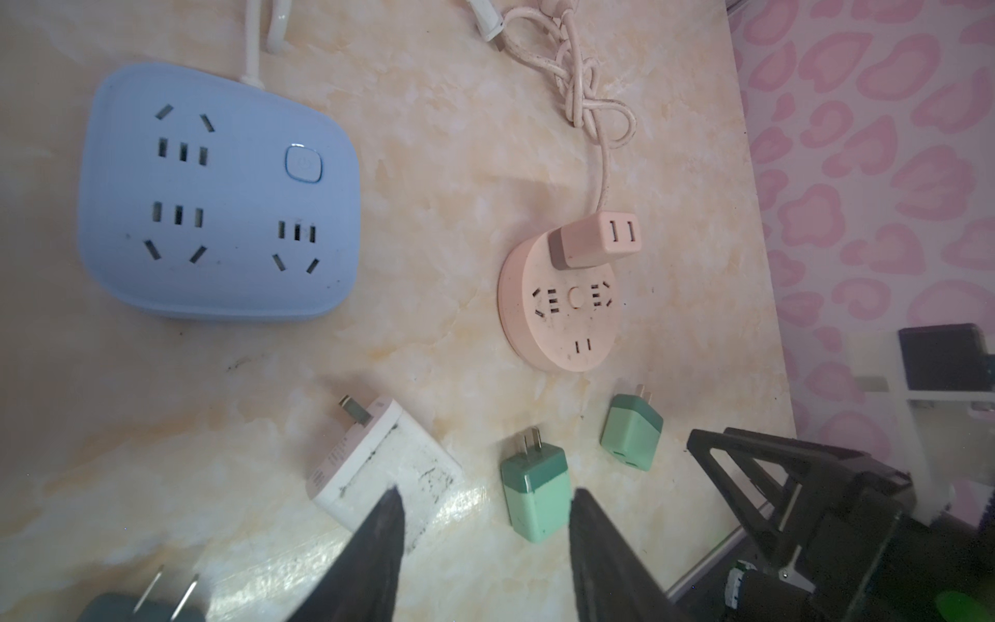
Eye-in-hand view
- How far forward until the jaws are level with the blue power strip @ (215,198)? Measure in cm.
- 8.6 centimeters
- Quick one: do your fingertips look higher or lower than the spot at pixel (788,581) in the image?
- higher
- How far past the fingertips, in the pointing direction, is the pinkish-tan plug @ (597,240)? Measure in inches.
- 5.7 inches
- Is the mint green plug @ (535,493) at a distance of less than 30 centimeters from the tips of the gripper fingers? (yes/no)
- yes
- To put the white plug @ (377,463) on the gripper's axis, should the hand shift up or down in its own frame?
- down
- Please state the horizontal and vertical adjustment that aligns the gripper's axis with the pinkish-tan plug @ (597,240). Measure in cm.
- right 6.8 centimeters, up 2.8 centimeters
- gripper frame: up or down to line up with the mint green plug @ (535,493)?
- down
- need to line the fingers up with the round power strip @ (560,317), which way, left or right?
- right
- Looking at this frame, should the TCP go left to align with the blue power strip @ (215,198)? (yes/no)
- yes
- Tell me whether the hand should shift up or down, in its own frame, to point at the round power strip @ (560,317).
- down
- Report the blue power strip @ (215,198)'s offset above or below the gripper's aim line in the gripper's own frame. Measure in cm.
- up 6.2 centimeters
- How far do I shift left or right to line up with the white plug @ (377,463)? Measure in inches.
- left 2.0 inches
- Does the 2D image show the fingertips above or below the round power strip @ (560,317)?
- below
